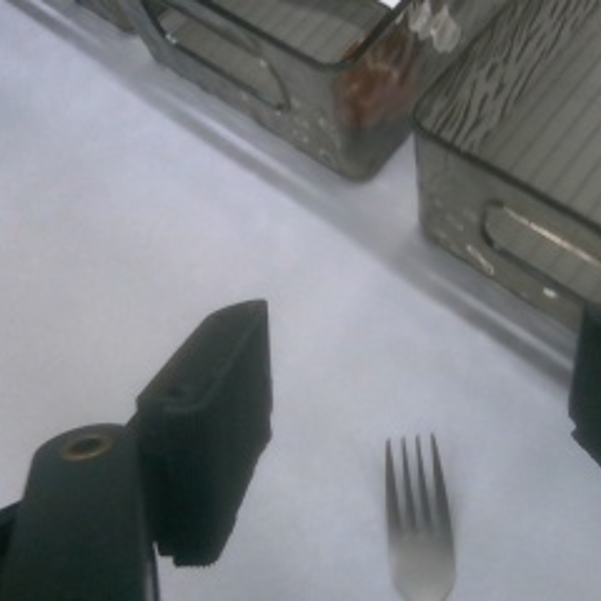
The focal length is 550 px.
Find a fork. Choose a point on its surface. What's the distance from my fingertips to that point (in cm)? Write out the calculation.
Where the fingertips would meet: at (415, 332), depth ≈ 11.2 cm
Fork: at (419, 522), depth ≈ 20.6 cm
Forward = object depth - fingertip depth = 20.6 - 11.2 = 9.4 cm
Right of the fingertips ≈ 0.9 cm
Down from the fingertips ≈ 7.7 cm
Total distance = √(forward² + right² + down²) = √(9.4² + 0.9² + 7.7²) = 12.2 cm
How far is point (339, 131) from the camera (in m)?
0.222
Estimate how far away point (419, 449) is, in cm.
21.5
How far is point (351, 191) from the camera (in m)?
0.258
